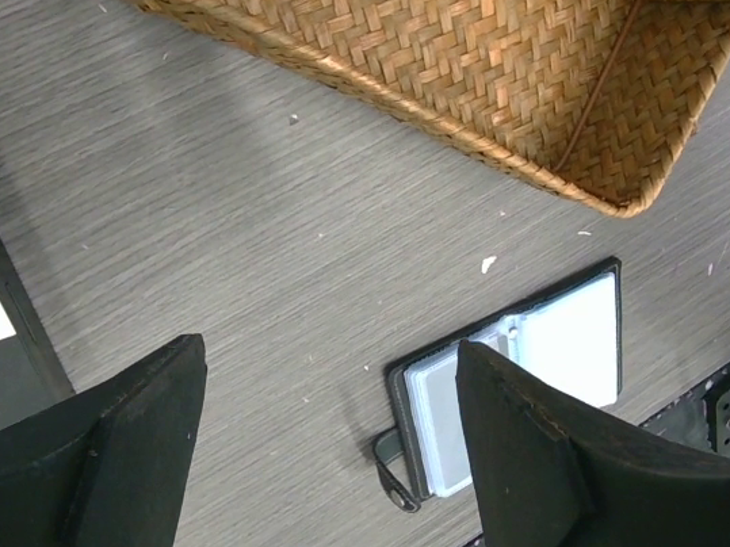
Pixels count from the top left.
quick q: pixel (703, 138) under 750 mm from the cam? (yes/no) yes
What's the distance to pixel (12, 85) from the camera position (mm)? 191
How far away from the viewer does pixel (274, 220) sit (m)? 0.250
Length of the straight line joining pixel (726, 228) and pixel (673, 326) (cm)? 7.2
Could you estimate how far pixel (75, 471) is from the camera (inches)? 2.9
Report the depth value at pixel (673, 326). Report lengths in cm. 40.3
